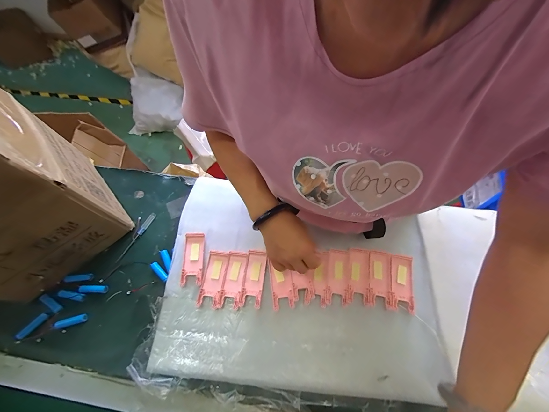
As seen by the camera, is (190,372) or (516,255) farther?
(190,372)

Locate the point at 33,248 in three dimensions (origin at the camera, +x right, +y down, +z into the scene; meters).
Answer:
(-0.384, 0.068, 0.372)

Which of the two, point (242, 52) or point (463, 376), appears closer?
point (242, 52)

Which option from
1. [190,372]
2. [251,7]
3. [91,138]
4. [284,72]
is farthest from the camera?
[91,138]

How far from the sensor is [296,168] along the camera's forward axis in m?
0.260

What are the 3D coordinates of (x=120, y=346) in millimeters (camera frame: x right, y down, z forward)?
(-274, 250, 414)

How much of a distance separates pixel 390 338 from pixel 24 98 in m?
2.590

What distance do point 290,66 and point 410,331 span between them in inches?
17.88

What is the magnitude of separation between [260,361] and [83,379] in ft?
0.966

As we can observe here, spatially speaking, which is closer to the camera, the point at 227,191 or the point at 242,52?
the point at 242,52

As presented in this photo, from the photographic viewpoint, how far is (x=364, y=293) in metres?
0.432

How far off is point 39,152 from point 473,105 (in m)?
0.528

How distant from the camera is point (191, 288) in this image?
434 mm

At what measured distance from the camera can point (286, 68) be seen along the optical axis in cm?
19.9

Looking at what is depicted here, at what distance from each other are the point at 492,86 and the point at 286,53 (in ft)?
0.500

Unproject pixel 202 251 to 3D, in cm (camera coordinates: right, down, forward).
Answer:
(-14.6, 9.2, 47.2)

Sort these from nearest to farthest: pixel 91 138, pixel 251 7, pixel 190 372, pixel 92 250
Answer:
pixel 251 7
pixel 190 372
pixel 92 250
pixel 91 138

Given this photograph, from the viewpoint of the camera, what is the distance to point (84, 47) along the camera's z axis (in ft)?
4.990

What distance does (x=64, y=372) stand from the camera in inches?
15.57

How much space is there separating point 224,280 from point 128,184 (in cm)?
33.6

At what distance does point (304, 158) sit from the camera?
253 mm

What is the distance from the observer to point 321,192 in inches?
10.62

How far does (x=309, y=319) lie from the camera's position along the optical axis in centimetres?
42.0
